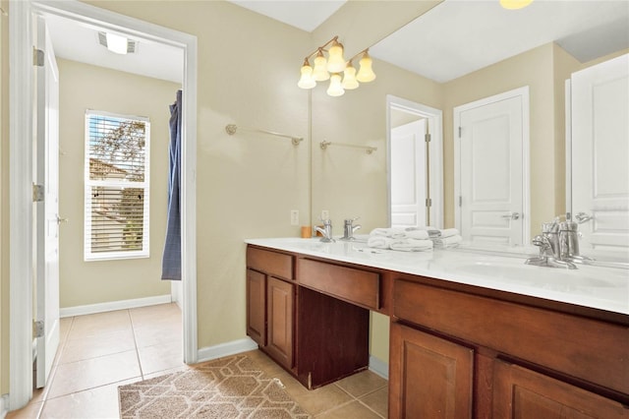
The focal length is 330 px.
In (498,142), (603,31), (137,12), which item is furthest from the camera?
(137,12)

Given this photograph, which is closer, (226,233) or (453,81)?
(453,81)

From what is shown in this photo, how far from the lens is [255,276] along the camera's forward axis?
224 cm

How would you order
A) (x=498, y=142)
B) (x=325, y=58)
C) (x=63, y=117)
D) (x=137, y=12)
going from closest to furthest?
1. (x=498, y=142)
2. (x=137, y=12)
3. (x=325, y=58)
4. (x=63, y=117)

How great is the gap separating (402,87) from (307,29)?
1.24 m

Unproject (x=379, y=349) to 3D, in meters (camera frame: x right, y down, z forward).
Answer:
(0.40, 0.87, 2.02)

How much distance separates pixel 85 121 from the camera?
3148 millimetres

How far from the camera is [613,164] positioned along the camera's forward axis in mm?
1019

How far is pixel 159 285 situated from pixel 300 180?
2.11m

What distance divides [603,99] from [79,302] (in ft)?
13.1

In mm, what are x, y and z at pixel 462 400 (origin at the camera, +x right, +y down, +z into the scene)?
(424, 548, 936)

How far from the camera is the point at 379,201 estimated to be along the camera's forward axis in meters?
2.04

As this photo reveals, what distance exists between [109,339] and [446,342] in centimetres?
259

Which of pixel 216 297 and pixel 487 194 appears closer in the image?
pixel 487 194

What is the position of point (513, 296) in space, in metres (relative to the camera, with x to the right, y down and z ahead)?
(0.51, 0.22, 0.84)

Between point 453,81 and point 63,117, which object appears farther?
point 63,117

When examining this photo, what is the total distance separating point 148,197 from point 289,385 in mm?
2578

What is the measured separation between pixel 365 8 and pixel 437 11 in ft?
2.15

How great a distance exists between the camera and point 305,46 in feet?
8.77

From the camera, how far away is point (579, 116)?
3.65 ft

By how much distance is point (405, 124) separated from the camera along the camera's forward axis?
183 centimetres

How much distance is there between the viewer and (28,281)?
1678mm

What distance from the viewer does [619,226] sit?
40.6 inches
